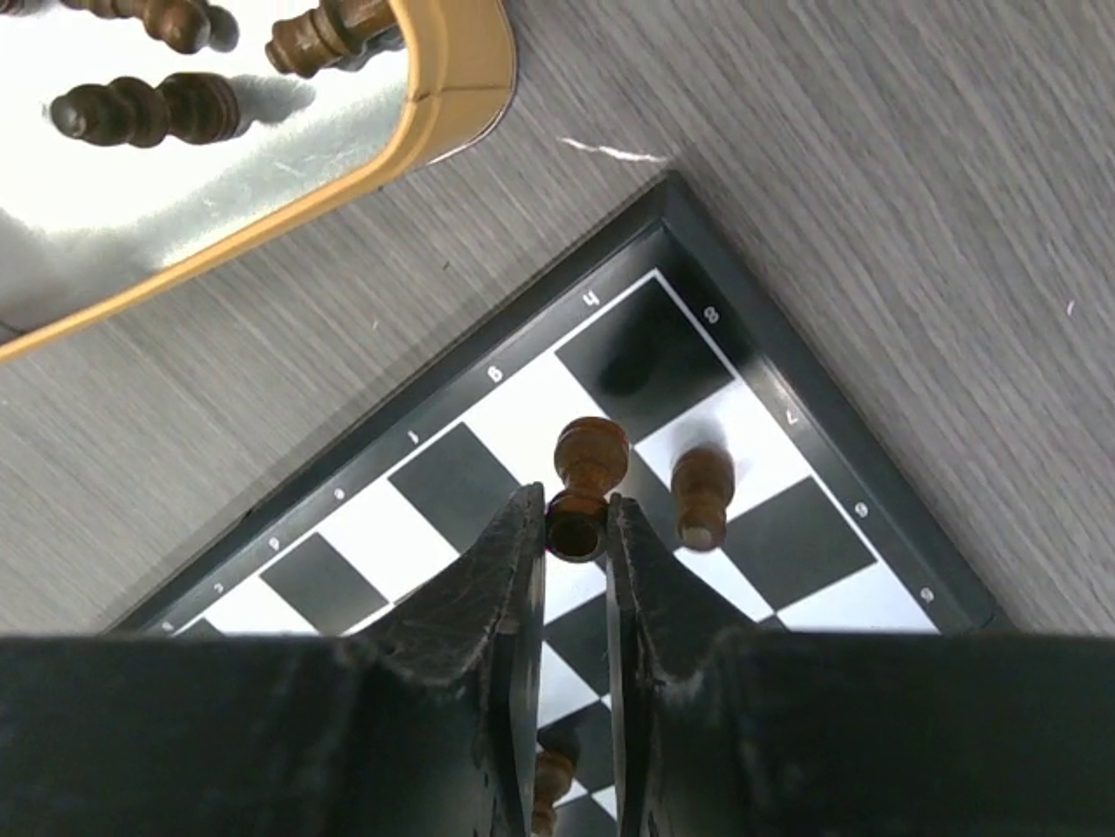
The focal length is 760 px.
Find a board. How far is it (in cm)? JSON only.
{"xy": [640, 339], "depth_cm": 17.9}
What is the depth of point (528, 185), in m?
0.18
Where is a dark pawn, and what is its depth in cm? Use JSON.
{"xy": [122, 112], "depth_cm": 15.2}
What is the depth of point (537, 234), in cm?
18.9
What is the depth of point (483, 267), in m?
0.20
